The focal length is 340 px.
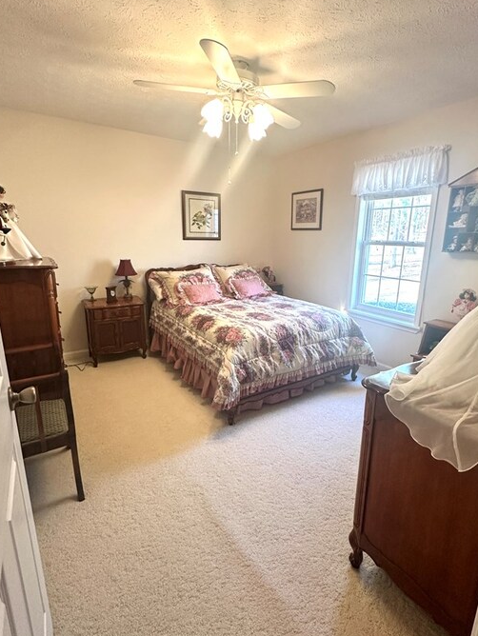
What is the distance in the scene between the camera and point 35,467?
7.26ft

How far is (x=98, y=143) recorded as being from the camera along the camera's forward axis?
363 cm

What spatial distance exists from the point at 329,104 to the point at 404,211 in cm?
122

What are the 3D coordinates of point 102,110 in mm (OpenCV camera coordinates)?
(-1247, -1915, 3198)

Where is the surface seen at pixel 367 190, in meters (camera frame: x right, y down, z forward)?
(1.32, -1.30, 3.36)

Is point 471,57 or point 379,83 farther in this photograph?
point 379,83

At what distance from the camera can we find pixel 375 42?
186 centimetres

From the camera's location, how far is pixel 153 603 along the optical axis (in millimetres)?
1395

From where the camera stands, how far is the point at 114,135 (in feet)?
12.1

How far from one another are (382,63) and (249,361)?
2.20 meters

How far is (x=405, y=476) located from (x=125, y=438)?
192cm

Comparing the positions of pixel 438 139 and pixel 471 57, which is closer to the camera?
pixel 471 57

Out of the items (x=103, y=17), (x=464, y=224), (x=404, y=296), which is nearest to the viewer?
(x=103, y=17)

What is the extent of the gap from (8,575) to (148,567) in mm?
1043

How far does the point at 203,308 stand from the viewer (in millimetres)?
3490

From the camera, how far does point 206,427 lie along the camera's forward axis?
8.51 feet

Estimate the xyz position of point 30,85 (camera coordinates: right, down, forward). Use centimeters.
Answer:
(-157, -178, 268)

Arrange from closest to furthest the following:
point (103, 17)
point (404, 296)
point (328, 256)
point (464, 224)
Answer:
point (103, 17)
point (464, 224)
point (404, 296)
point (328, 256)

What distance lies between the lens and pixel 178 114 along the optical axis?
3203 mm

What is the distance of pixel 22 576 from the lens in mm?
846

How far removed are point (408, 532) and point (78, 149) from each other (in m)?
4.11

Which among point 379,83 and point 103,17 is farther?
point 379,83

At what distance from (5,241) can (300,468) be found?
2155mm
